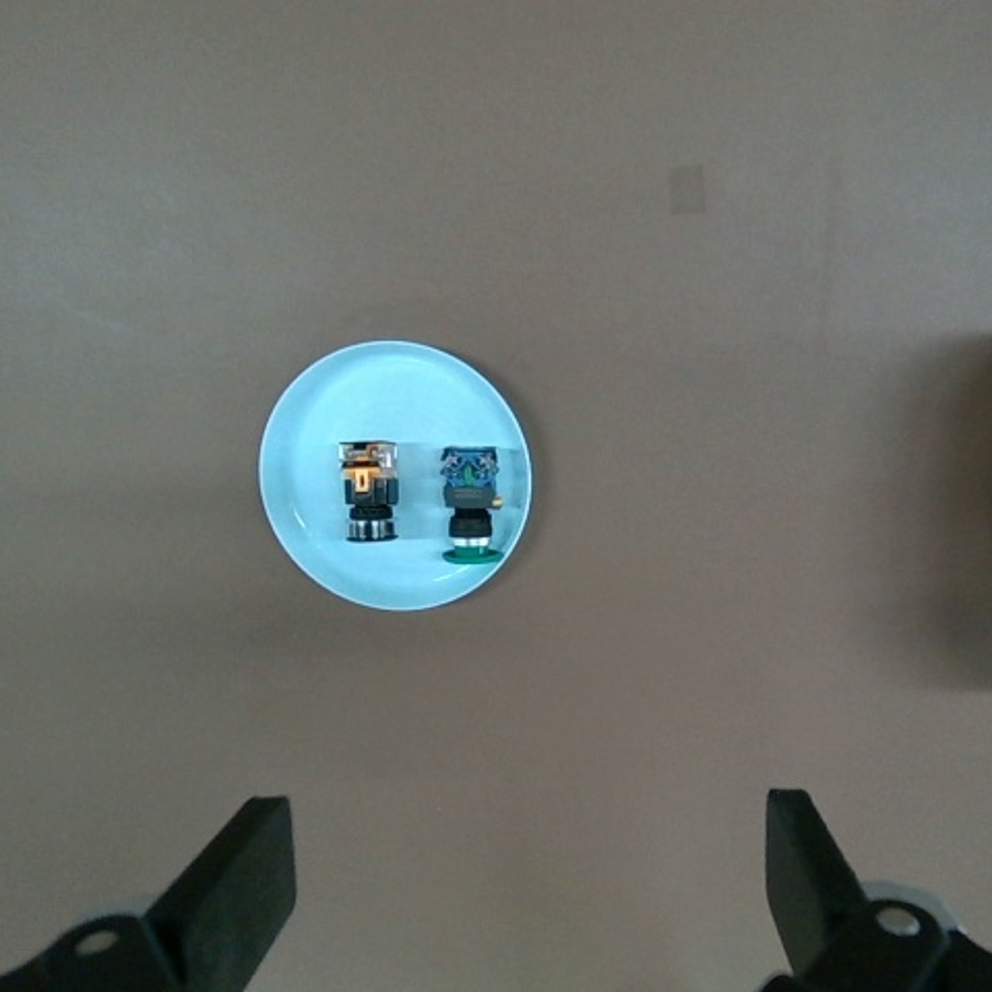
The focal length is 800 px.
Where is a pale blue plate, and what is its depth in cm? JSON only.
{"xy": [406, 393], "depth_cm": 54.6}
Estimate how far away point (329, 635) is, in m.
0.58
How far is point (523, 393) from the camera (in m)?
0.55
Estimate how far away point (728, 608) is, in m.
0.57
